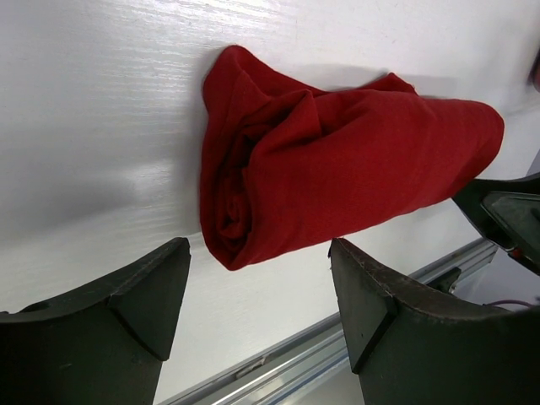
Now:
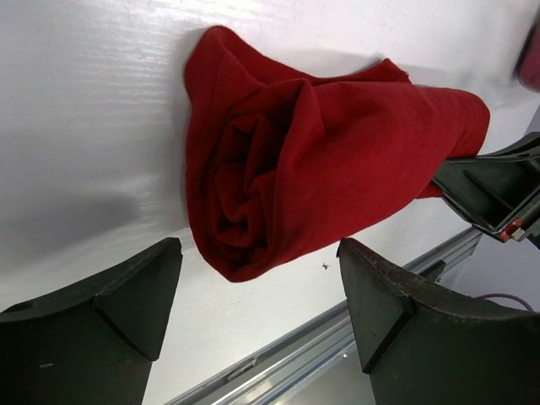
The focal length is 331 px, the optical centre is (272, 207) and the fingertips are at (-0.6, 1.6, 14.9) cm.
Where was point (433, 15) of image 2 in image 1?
[438, 27]
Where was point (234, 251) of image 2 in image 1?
[235, 245]
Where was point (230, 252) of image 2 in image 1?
[232, 246]
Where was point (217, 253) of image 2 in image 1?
[221, 246]
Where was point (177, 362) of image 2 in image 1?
[187, 355]
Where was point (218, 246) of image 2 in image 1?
[223, 240]
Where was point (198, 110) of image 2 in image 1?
[214, 121]
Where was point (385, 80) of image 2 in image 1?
[385, 90]
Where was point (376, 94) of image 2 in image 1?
[372, 101]
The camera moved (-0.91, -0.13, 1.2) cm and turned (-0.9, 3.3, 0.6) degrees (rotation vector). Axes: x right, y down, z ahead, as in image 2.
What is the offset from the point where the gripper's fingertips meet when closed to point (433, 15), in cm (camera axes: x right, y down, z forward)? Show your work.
In image 1: (438, 27)
Lens distortion: small
Without the rotation = (438, 27) rotated by (0.9, -3.3, -0.6) degrees = (414, 23)
Parallax in x = 414 - 433 = -19 px
Pixels from centre = 414 - 272 = 142 px
Depth = (focal length × move right - pixels from centre × move ahead) / parallax = (331 × (-0.91) - 142 × 1.2) / (-19) = (-301.21 - 170.4) / (-19) = -471.61 / (-19) = 24.8 cm
Right of the camera ≈ 12.2 cm
Down from the camera ≈ -14.6 cm
From the fingertips = (right, down, depth) - fingertips = (12.2, -14.6, 24.8) - (-0.6, 1.6, 14.9) = (12.8, -16.2, 9.9) cm
Between the fingers? no
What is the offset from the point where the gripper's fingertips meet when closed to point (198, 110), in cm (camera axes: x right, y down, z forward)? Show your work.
In image 1: (214, 121)
Lens distortion: small
Without the rotation = (214, 121) rotated by (0.9, -3.3, -0.6) degrees = (193, 115)
Parallax in x = 193 - 198 = -5 px, too small to triangulate
Depth ≈ 14.5 cm
Right of the camera = (x - centre x) × depth / focal length = (198 - 272) × 14.5 / 331 = -3.2 cm
Down from the camera = (y - centre y) × depth / focal length = (110 - 207) × 14.5 / 331 = -4.2 cm
From the fingertips = (right, down, depth) - fingertips = (-3.2, -4.2, 14.5) - (-0.6, 1.6, 14.9) = (-2.6, -5.8, -0.4) cm
Between the fingers? no
